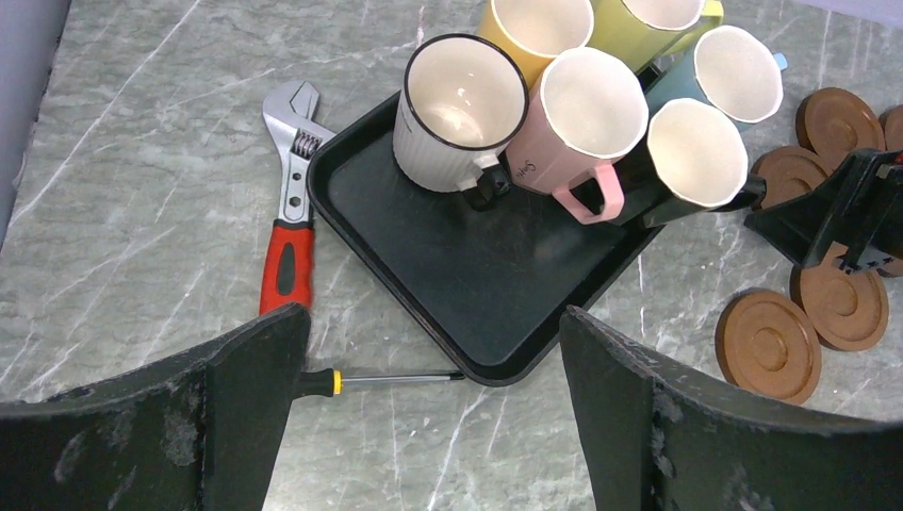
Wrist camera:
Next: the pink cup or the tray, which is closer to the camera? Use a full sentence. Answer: For the pink cup versus the tray, closer to the camera is the pink cup.
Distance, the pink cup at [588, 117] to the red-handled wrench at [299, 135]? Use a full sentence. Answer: The distance of the pink cup at [588, 117] from the red-handled wrench at [299, 135] is about 0.224 m.
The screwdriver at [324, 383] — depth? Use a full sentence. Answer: The range from the camera to the screwdriver at [324, 383] is 0.324 m.
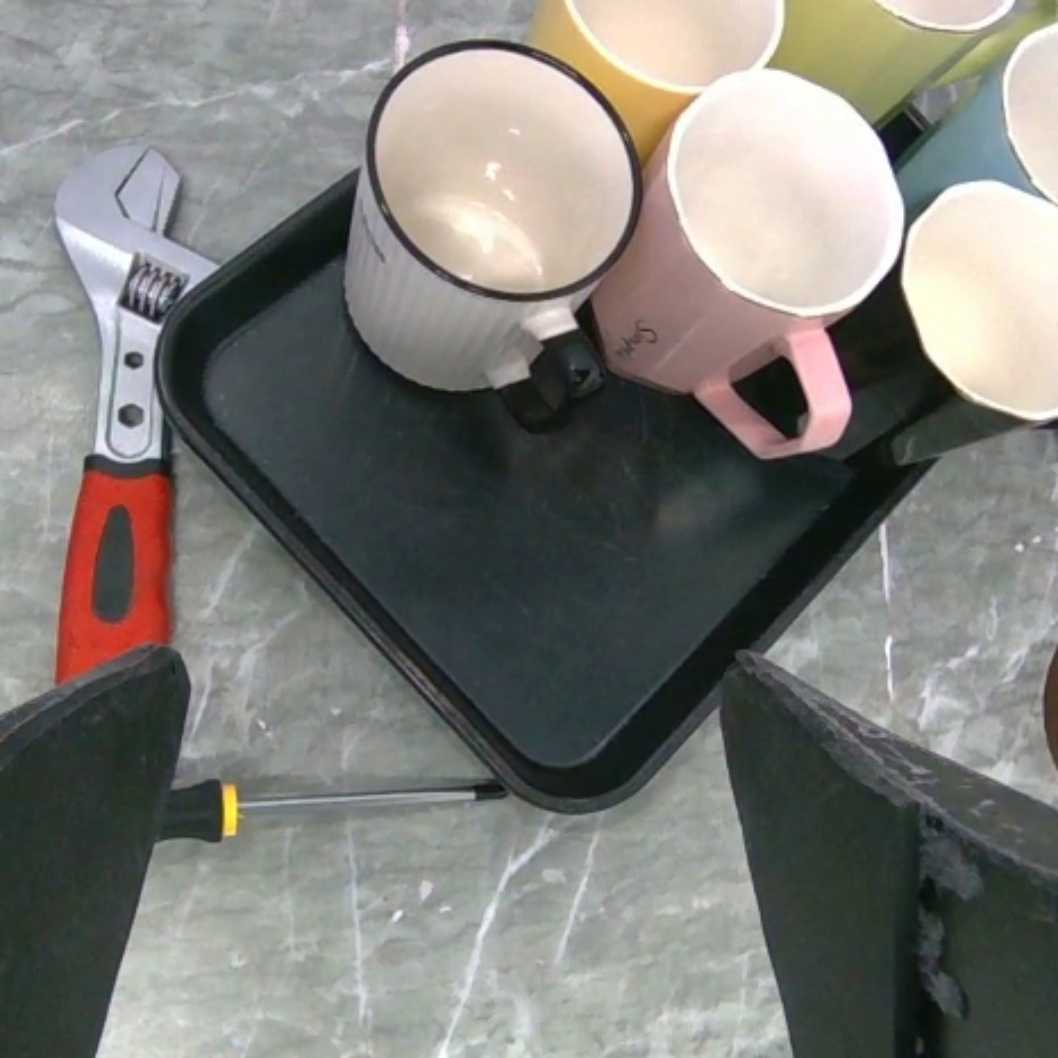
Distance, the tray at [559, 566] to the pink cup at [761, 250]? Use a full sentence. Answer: The distance of the tray at [559, 566] from the pink cup at [761, 250] is about 0.137 m.
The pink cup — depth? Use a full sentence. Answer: The range from the camera to the pink cup is 0.326 m.
